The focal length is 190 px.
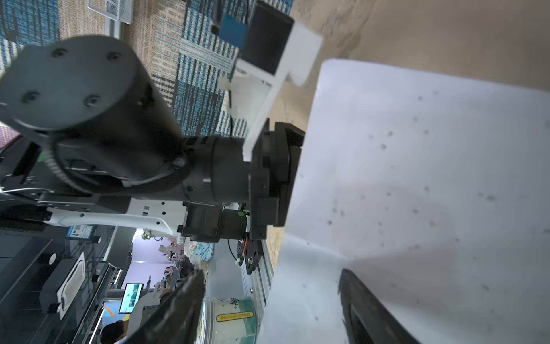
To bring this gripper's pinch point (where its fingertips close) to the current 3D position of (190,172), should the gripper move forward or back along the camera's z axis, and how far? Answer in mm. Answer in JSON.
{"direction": "forward", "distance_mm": 59}

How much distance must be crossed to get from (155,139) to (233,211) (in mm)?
338

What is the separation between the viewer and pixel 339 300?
0.096m

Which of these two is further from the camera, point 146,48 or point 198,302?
point 146,48

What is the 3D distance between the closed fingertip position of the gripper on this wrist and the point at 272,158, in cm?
7.3

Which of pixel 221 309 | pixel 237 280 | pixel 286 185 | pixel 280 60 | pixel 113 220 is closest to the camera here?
pixel 280 60

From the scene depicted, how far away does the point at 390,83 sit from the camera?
0.288ft

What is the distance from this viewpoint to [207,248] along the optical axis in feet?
2.687

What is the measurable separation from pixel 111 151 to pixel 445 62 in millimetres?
223

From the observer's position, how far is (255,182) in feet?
0.434

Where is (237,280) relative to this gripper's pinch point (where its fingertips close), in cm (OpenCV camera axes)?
(-8.3, 20.0, 37.3)

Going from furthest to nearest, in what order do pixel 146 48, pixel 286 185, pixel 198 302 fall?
pixel 146 48 → pixel 286 185 → pixel 198 302

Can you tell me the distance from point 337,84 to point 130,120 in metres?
0.108

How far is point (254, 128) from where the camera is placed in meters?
0.133

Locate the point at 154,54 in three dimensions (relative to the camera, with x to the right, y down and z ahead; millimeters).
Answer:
(-318, -292, 523)

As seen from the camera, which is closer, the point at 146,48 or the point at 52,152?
the point at 52,152

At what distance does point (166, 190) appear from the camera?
0.502ft

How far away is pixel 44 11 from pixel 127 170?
62.7cm

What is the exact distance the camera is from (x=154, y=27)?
497 millimetres

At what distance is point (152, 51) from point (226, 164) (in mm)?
547

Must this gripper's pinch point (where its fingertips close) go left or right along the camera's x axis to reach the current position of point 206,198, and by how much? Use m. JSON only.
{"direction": "left", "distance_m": 0.053}

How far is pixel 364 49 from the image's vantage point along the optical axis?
21.7 cm

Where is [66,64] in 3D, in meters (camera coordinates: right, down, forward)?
(-0.105, -0.051, 0.099)

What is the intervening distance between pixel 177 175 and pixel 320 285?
0.123 meters

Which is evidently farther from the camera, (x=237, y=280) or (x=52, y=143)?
(x=237, y=280)

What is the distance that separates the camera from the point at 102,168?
11.1 cm

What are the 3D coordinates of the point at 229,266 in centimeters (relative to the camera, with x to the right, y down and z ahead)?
(-12.0, 25.6, 54.8)
